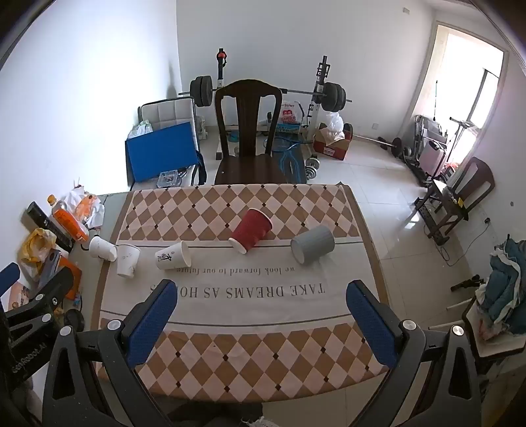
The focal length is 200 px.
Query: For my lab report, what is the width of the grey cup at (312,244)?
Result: ~8.0 cm
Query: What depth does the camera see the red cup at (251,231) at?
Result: ~54.6 cm
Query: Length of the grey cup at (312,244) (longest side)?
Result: ~12.4 cm
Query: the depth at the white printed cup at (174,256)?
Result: ~49.1 cm
